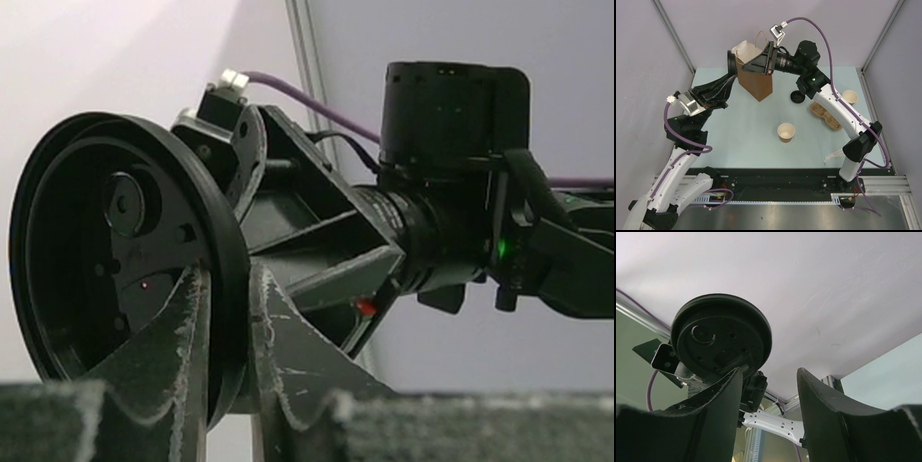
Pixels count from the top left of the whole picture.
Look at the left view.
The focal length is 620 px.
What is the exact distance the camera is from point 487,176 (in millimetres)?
334

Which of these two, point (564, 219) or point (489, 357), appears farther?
point (489, 357)

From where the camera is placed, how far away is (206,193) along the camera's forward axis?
14.6cm

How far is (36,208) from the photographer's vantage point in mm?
174

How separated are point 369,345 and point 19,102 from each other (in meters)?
0.716

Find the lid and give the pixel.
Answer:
(122, 264)

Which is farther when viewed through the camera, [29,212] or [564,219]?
[564,219]

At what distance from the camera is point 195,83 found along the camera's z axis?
0.851 meters

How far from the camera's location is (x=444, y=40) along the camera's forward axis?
34.60 inches

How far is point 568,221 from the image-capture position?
30.7 cm

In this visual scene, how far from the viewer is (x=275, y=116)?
0.280m

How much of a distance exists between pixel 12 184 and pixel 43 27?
185mm

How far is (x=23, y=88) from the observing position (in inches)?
26.12

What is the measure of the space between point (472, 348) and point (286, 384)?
37.71 inches

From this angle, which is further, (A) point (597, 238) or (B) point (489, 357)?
(B) point (489, 357)

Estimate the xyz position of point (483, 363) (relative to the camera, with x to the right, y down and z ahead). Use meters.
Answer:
(0.265, 0.201, 0.986)

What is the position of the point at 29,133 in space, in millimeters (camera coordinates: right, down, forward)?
(-317, -111, 672)

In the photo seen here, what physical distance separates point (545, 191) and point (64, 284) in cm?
22.7
